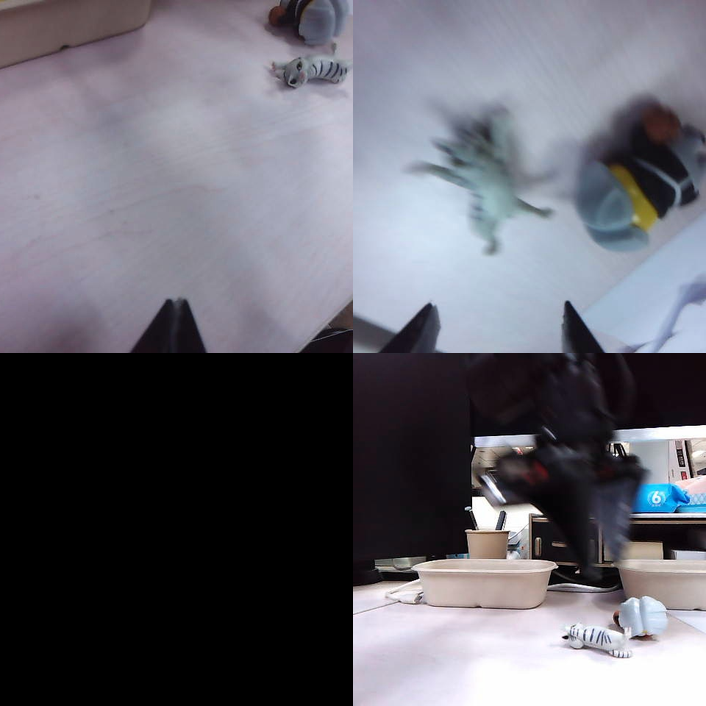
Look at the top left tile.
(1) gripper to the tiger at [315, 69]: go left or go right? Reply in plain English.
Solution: Right, judging by the image.
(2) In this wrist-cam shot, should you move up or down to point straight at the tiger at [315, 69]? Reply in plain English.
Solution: Shift up, then it points at the tiger at [315, 69].
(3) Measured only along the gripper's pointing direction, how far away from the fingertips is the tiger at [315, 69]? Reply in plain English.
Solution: It's 0.174 metres.
